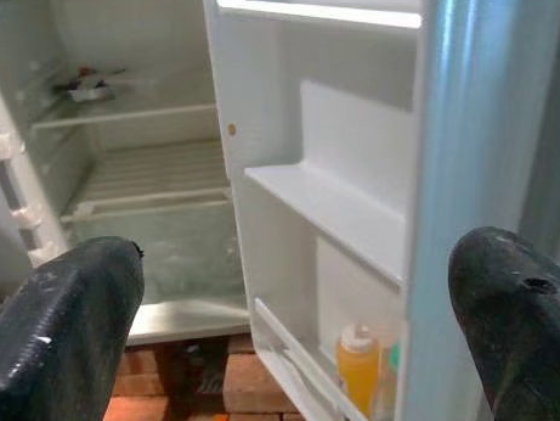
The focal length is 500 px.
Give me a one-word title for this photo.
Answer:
Refrigerator
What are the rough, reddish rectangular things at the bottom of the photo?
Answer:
They look like bricks.
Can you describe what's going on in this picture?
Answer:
A refrigerator stands with its door wide open, showing mostly bare shelves inside and a couple of containers low in the door. Reddish bricks are visible beneath it. Two dark gripper fingers reach in from the left and right edges of the view.
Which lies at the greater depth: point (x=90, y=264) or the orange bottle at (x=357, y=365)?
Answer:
That's the orange bottle at (x=357, y=365).
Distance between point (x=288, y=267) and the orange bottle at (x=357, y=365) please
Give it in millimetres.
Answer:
Close to 211mm.
